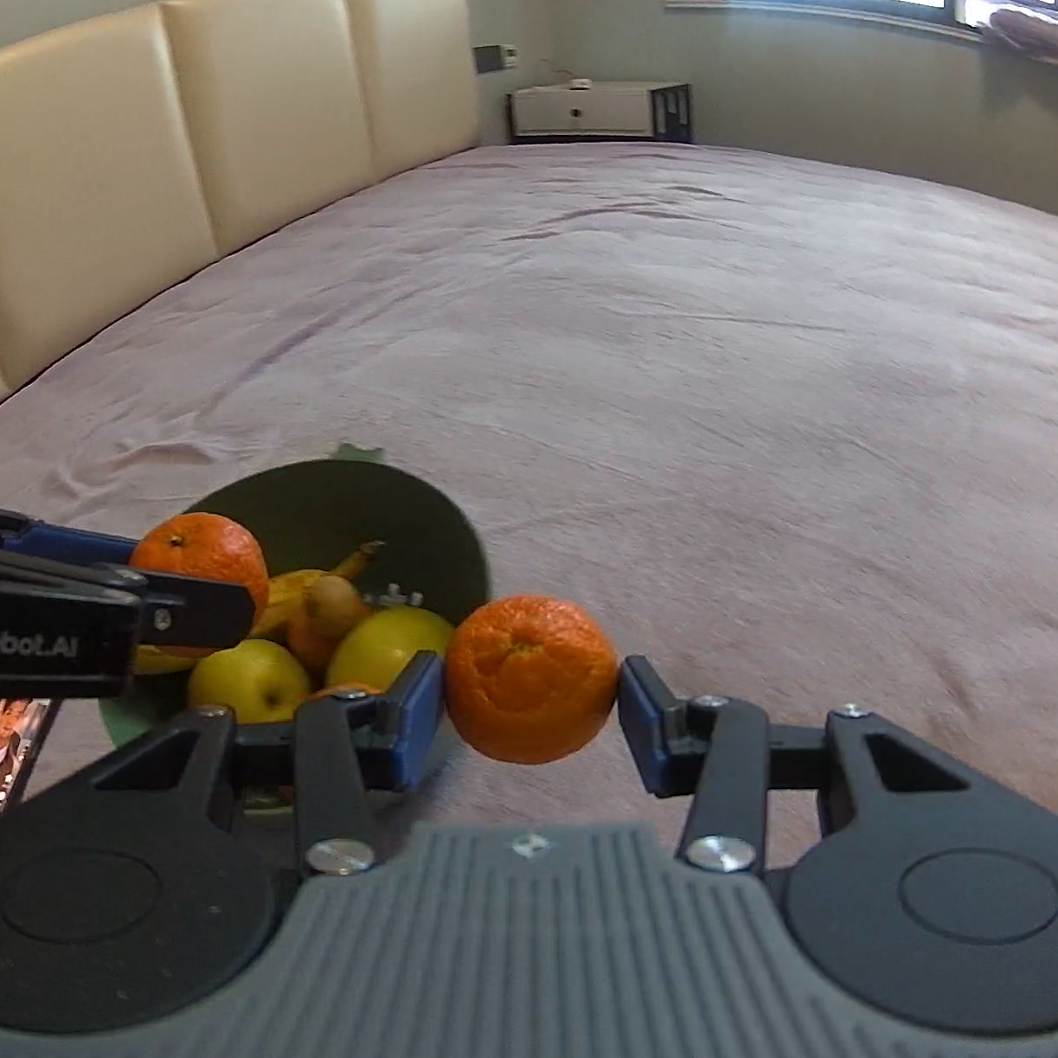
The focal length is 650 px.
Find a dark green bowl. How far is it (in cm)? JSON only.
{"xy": [308, 513], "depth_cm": 34.9}
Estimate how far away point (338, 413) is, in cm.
53.1
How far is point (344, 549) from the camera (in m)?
0.359
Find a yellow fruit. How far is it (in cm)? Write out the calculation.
Position in the image: (380, 645)
Edges: (326, 685), (437, 615)
Span in the image = √((437 − 326)² + (685 − 615)²) = 131 px
Physical span ≈ 6.1 cm
Depth = focal length × physical span ÷ span in the image = 650 × 6.1 ÷ 131 = 30.3 cm
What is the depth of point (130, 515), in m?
0.457
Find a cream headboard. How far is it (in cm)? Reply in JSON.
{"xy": [54, 181], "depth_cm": 67.9}
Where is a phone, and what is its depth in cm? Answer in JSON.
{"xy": [1, 751], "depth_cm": 27.8}
